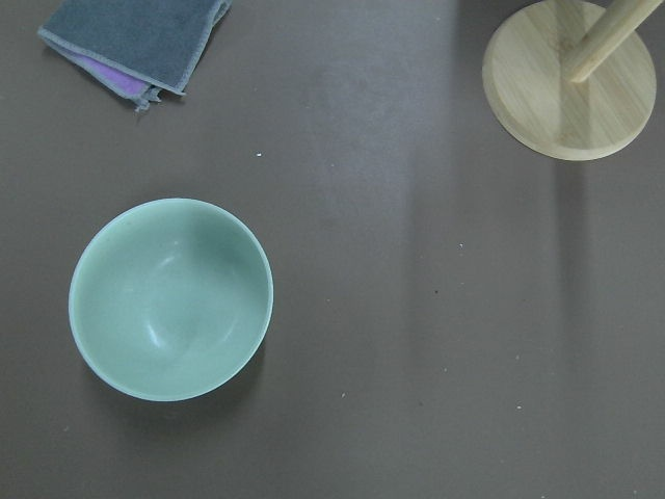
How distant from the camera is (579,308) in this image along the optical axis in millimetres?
382

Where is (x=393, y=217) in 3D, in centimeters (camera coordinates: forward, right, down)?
(39.4, 4.9, -2.5)

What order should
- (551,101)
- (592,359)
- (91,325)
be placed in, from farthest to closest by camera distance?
1. (551,101)
2. (592,359)
3. (91,325)

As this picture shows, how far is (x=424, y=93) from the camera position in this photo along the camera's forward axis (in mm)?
418

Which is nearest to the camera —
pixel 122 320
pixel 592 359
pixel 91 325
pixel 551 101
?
pixel 91 325

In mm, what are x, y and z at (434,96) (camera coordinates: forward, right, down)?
(418, 88, -132)

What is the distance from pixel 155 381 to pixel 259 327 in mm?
82

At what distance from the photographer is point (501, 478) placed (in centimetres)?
35.4

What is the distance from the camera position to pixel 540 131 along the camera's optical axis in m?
0.402

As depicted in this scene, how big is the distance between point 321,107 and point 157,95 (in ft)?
0.462

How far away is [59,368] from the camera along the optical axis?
362 millimetres

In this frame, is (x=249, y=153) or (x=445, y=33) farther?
(x=445, y=33)

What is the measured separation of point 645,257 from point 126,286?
41.2cm

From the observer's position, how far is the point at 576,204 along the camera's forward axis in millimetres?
400

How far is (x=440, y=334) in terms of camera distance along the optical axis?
1.231ft

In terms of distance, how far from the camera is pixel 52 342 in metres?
0.366

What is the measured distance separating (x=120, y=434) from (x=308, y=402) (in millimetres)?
140

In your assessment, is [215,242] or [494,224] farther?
[494,224]

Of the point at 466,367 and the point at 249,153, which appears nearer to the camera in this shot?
the point at 466,367

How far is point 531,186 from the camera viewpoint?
40.3 centimetres

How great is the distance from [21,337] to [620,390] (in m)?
0.462

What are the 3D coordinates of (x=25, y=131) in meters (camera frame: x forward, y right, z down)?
(0.401, -0.258, -0.097)

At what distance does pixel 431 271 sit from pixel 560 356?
0.118 m
